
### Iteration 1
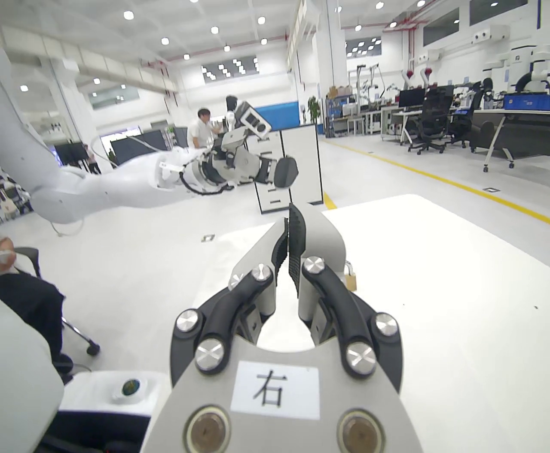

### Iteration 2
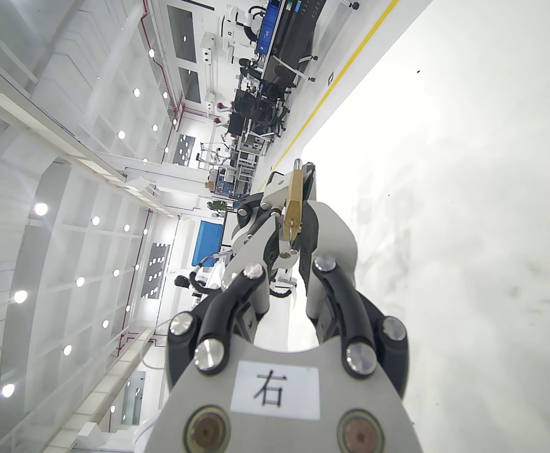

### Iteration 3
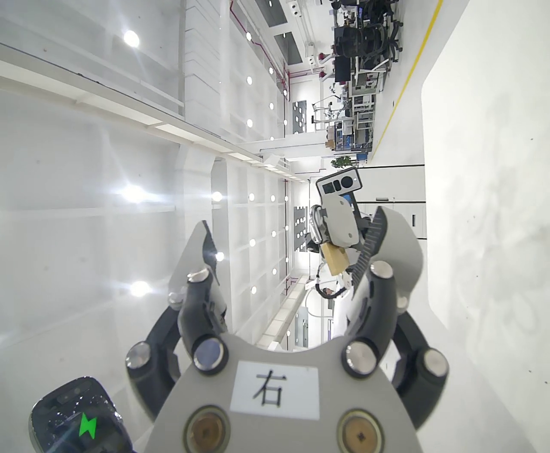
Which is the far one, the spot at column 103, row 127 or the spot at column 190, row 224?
The spot at column 190, row 224.

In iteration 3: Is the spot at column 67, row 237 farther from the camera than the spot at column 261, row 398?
Yes.

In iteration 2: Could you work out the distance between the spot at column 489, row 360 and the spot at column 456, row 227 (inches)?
4.8 inches.

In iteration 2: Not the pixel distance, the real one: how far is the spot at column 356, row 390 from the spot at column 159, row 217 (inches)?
321.1 inches.

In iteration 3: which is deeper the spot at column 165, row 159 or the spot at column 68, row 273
The spot at column 165, row 159.

